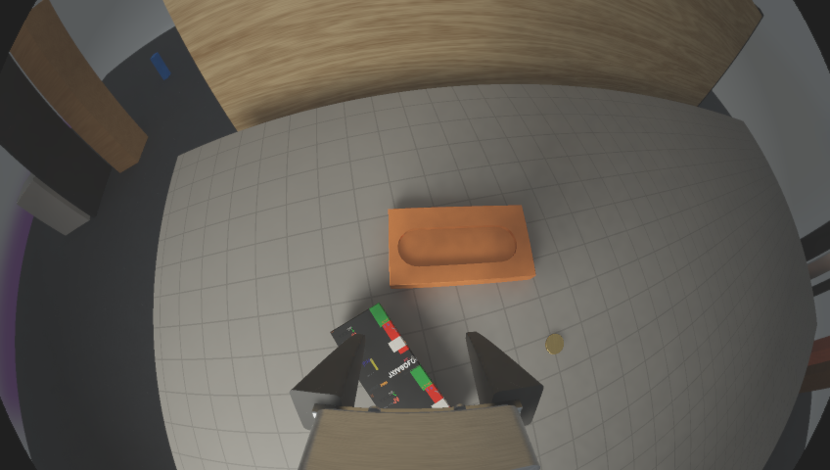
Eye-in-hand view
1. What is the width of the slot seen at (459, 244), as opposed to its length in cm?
3.3
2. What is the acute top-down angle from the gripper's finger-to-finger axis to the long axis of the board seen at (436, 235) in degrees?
2
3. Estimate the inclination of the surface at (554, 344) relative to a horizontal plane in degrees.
0
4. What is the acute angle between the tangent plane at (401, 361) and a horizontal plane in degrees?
0
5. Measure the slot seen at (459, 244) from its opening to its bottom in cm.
0.4
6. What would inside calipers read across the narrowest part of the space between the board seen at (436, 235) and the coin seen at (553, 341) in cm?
5.3
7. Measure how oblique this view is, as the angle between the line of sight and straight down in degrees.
23
